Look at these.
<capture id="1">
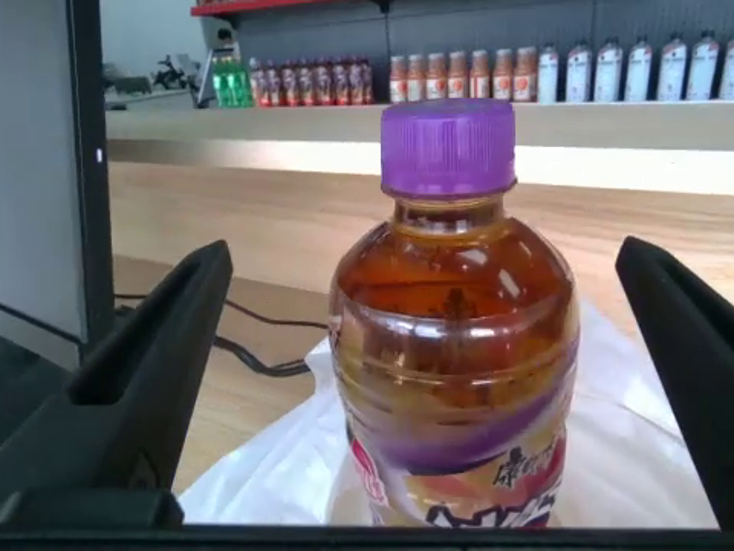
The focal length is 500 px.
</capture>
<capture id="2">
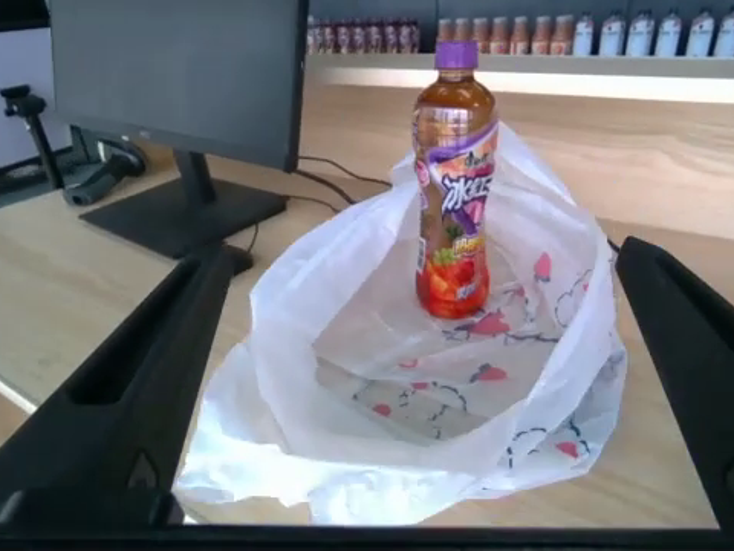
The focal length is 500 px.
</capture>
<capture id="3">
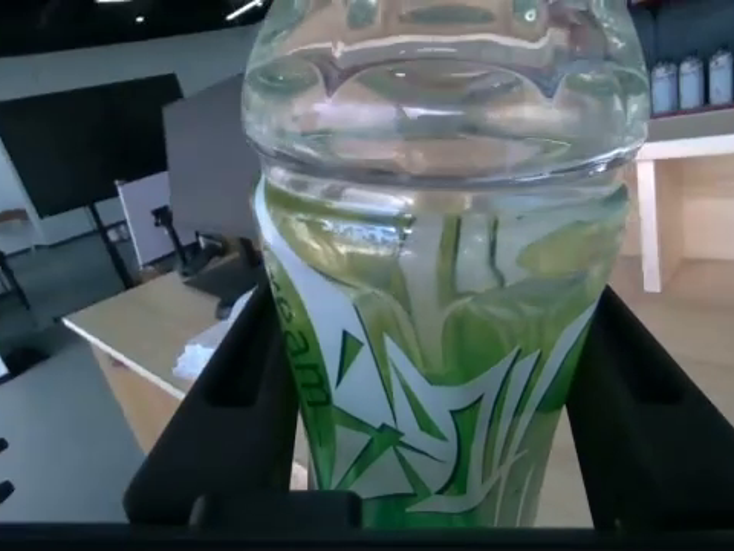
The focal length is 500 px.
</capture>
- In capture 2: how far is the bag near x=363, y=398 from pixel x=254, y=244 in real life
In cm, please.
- 29.5cm.
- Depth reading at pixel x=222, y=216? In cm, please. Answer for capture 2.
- 64.3cm.
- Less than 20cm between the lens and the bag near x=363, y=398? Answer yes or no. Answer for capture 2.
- No.
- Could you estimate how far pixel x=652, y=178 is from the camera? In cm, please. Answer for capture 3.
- 50.8cm.
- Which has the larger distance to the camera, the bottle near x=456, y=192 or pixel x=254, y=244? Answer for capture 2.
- Pixel x=254, y=244.
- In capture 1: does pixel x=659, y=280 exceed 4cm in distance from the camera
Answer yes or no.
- Yes.
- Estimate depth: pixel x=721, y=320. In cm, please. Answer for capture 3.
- 47.5cm.
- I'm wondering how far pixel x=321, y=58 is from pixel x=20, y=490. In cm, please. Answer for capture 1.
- 208.8cm.
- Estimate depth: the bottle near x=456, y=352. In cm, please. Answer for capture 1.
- 10.0cm.
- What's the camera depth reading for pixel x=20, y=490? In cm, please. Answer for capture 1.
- 6.3cm.
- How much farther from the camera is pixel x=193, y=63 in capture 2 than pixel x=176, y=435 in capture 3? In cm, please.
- 45.5cm.
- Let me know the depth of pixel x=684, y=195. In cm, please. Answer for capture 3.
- 56.5cm.
